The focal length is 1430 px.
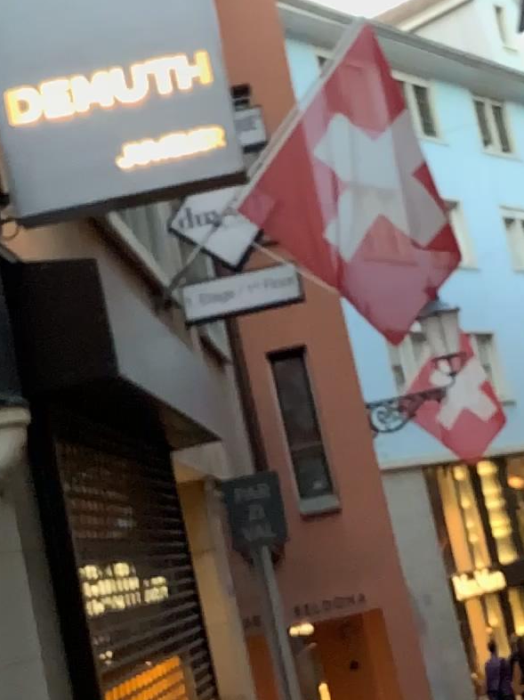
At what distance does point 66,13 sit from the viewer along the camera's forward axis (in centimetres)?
496

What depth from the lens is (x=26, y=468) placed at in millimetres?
4371

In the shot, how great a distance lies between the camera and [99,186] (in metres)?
4.89

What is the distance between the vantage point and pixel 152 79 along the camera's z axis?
16.0ft

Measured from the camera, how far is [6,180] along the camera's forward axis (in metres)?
4.81
